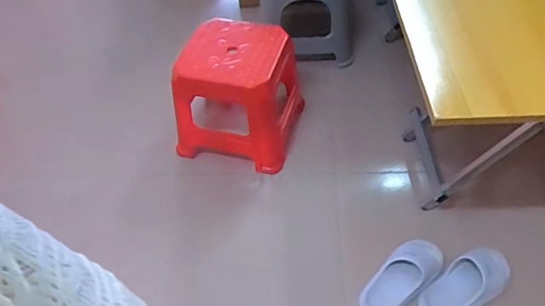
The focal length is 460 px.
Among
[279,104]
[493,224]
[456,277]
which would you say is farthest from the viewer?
[279,104]

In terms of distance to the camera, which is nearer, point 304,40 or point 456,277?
point 456,277

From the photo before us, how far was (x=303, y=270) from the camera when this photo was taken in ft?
3.770

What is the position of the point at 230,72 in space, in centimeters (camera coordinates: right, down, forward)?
(-9.2, -17.8, 102.3)

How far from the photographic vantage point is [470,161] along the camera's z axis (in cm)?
103.6

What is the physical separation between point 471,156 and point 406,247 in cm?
25.4

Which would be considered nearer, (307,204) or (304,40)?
(307,204)

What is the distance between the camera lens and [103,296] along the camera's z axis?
226mm

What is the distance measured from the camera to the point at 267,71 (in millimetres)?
1042

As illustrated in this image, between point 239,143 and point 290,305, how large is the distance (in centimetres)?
42.7

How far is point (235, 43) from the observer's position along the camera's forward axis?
3.443ft

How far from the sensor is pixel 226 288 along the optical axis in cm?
118.7

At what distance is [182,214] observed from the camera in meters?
1.186

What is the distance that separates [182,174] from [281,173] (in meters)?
0.251

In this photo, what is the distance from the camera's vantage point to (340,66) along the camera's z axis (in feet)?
4.758

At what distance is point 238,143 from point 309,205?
0.758 ft

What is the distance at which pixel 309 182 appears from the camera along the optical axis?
1.157m

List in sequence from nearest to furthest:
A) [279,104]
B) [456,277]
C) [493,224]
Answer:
[456,277] < [493,224] < [279,104]

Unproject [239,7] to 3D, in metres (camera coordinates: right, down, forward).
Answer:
(-0.121, -0.541, 1.718)

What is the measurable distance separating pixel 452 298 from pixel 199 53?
2.492ft

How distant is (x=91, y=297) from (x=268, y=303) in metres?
0.999

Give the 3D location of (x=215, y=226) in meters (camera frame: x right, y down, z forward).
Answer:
(-0.143, 0.186, 1.166)

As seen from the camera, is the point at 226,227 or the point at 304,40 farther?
the point at 304,40
